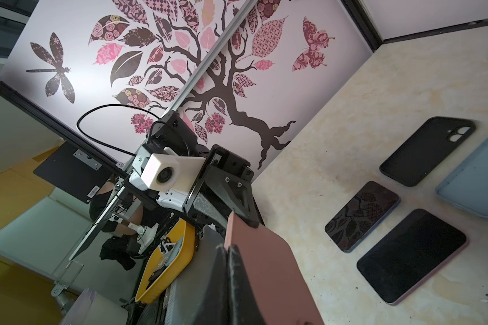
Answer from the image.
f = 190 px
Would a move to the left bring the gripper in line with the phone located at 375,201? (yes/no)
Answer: no
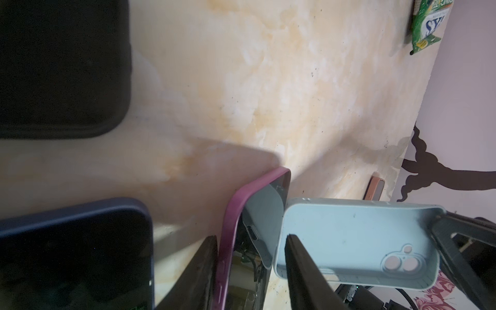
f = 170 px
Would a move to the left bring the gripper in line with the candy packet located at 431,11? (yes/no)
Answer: no
